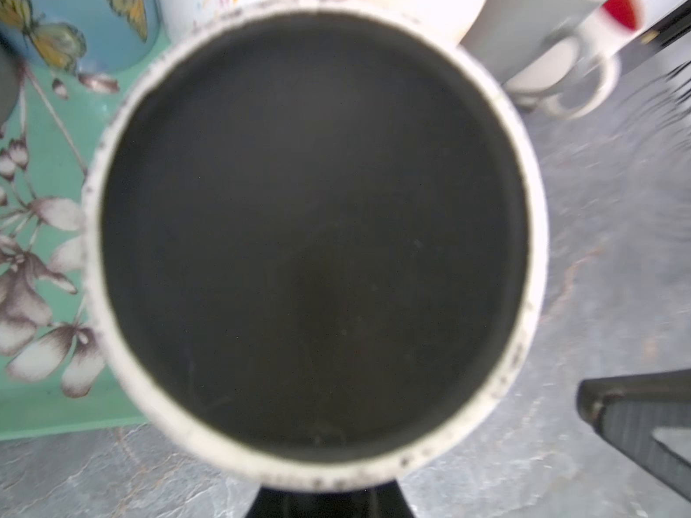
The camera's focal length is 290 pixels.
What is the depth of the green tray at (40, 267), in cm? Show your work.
Physical size ≈ 17.0 cm
Endpoints: (40, 67), (40, 434)
Size in the image = 434 − 67 = 367 px
Distance = focal length × physical size ÷ size in the image = 290 × 17.0 ÷ 367 = 13.4 cm
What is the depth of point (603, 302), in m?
0.272
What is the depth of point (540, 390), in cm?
22.6
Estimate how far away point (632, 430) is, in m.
0.105
